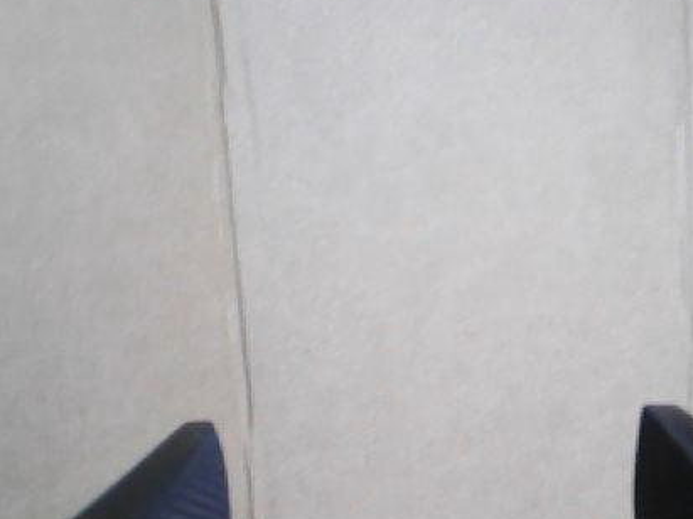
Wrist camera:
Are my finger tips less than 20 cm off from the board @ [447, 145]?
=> yes
